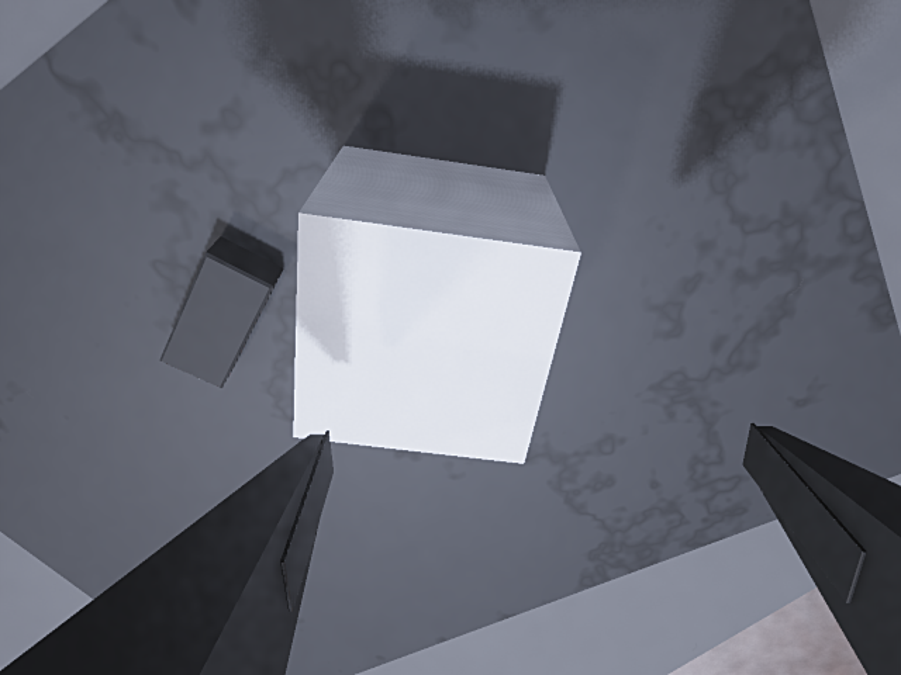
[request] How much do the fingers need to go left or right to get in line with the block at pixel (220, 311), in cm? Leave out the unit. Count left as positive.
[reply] 8.2
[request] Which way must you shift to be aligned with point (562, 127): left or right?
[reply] right
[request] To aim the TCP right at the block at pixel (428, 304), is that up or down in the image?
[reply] up
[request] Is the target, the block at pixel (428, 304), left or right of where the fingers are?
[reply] left
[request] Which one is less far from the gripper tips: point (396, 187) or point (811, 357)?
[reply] point (396, 187)
